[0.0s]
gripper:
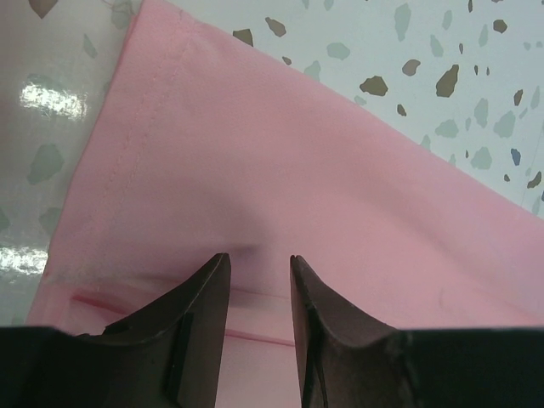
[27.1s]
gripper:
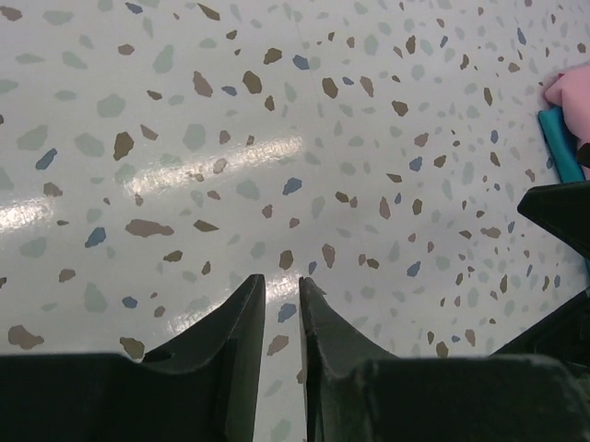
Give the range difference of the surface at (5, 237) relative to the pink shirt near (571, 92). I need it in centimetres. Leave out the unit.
-19.5

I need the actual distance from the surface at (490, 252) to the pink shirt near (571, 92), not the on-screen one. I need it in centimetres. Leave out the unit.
21.4

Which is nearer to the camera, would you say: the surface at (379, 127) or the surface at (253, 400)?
surface at (253, 400)

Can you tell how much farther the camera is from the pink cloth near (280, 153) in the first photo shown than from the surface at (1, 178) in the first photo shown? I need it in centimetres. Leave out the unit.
4.6

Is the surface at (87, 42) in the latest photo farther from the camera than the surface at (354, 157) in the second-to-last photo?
yes

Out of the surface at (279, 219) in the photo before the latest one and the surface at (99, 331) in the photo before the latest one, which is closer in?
surface at (99, 331) in the photo before the latest one

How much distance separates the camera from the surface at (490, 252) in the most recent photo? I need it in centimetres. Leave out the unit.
38.9

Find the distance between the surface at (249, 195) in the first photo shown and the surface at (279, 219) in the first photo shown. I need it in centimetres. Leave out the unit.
2.1

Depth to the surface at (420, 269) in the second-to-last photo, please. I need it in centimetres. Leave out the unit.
22.1

